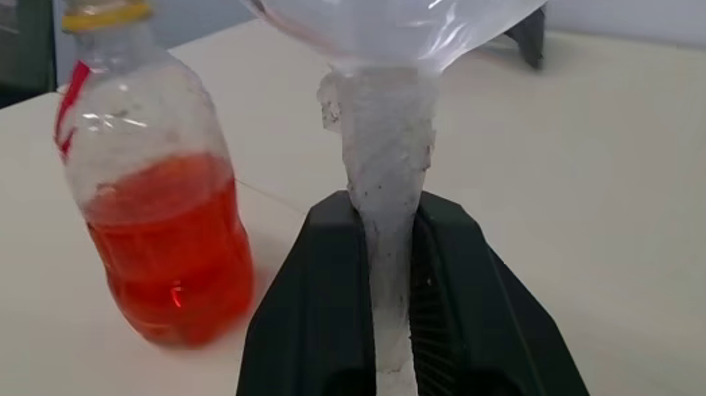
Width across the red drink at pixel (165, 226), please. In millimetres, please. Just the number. 60
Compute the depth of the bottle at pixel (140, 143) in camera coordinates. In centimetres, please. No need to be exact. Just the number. 19
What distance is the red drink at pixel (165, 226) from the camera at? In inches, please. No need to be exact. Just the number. 8
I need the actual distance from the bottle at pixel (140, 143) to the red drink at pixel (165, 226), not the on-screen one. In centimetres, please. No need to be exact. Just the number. 4
